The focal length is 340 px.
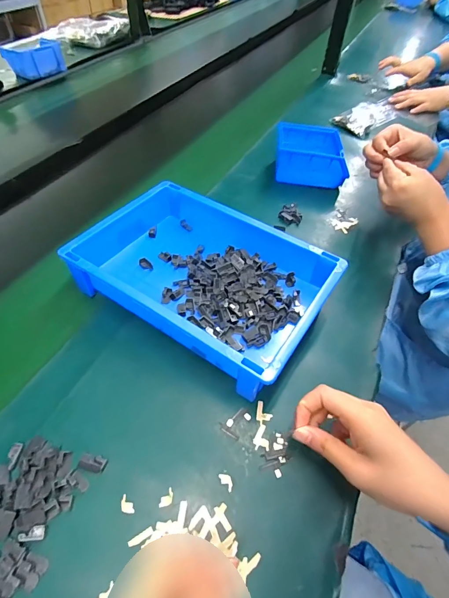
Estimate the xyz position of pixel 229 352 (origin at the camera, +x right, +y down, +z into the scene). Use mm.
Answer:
(5, 54, 342)

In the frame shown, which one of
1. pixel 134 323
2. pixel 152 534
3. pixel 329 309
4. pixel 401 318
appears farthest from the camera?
pixel 401 318

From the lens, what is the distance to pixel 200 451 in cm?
34.5

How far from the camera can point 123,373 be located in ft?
1.263

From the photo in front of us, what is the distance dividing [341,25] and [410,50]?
67.36 inches

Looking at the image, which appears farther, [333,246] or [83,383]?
[333,246]

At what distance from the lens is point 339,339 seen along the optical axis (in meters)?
0.454

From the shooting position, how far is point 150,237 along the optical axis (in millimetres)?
524

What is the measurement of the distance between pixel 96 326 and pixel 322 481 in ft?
1.016

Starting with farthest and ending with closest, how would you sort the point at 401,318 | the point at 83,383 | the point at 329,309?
the point at 401,318
the point at 329,309
the point at 83,383

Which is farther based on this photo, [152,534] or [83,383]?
[83,383]

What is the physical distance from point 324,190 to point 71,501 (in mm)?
616

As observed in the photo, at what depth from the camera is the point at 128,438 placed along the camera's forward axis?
0.341m

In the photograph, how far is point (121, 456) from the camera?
1.088 ft

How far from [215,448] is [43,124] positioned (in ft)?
3.331

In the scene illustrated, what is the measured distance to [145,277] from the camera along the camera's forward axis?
467 mm

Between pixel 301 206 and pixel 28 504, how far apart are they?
0.557 m

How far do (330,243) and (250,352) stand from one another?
0.892 ft

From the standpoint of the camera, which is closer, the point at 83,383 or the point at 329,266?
the point at 83,383

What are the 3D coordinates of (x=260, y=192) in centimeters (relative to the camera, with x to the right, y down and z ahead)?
(6.7, -19.9, 63.6)

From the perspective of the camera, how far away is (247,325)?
0.421 metres

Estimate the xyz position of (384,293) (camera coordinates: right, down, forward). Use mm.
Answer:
(236, -9, 502)

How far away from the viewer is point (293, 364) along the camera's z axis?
423 mm
